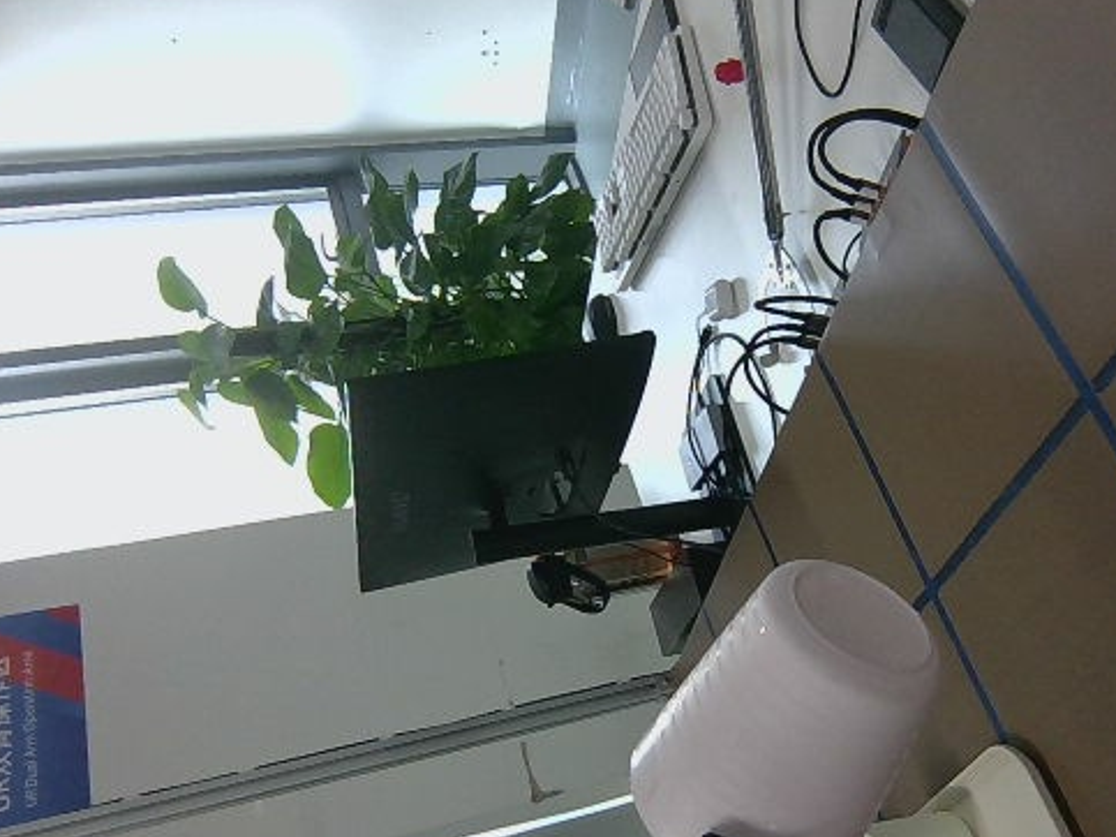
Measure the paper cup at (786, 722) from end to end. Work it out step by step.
Physical size ≈ 8.7 cm
Endpoints: (726, 836), (865, 577)
Size in pixels = √((865 − 726)² + (836 − 577)²) = 294 px
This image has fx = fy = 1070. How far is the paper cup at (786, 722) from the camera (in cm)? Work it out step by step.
Distance = focal length × physical size ÷ size in pixels = 1070 × 8.7 ÷ 294 = 31.7 cm
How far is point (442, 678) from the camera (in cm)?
266.9
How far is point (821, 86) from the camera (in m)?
0.989
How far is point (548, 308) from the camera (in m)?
3.085
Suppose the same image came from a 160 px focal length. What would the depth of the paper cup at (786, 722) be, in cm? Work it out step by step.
Distance = focal length × physical size ÷ size in pixels = 160 × 8.7 ÷ 294 = 4.7 cm
